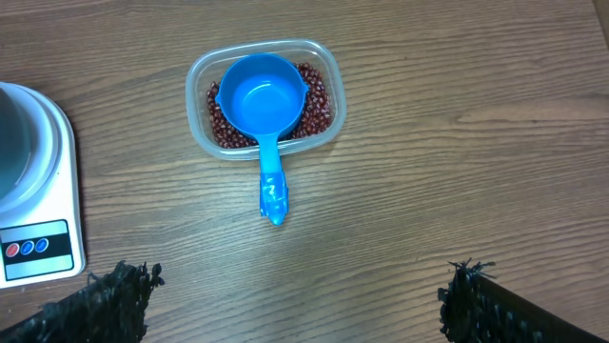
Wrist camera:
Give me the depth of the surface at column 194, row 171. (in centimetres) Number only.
37.1
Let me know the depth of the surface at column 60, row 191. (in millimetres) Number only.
335
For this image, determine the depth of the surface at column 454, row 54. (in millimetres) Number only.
421
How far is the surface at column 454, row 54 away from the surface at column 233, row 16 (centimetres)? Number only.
30.3
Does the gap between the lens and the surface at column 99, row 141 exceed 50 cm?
No
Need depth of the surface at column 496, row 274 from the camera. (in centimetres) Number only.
38.5
